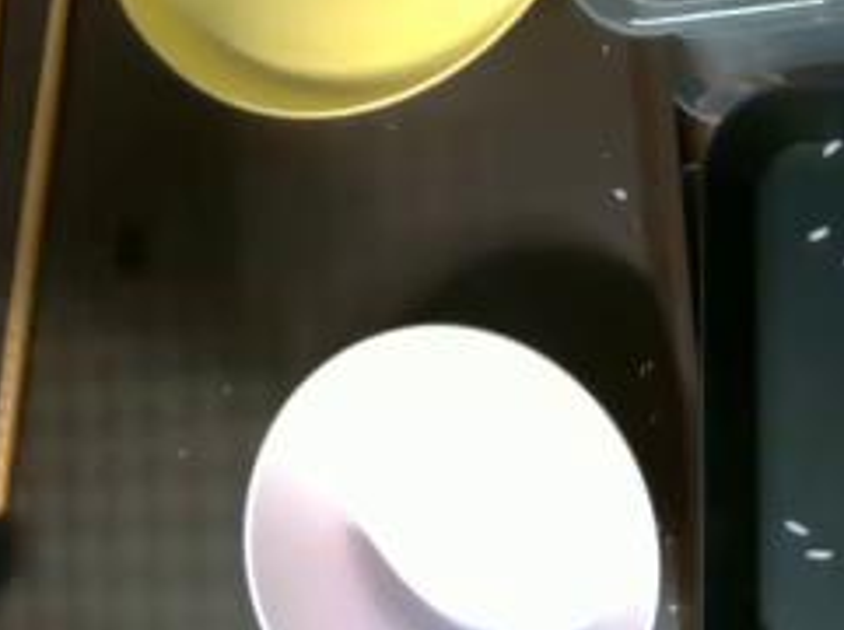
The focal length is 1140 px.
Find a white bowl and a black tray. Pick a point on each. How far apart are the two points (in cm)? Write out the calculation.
White bowl: pixel (453, 544), depth ~ 35.0 cm
Black tray: pixel (835, 425), depth ~ 31.6 cm
Offset across the image ~ 11.5 cm
Depth offset = 35.0 - 31.6 = 3.4 cm
Straight-line distance = sqrt(offset across the image**2 + depth offset**2) = sqrt(11.5**2 + 3.4**2) = 12.0 cm
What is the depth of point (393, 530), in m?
0.357
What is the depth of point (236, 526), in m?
0.380
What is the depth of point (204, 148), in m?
0.399
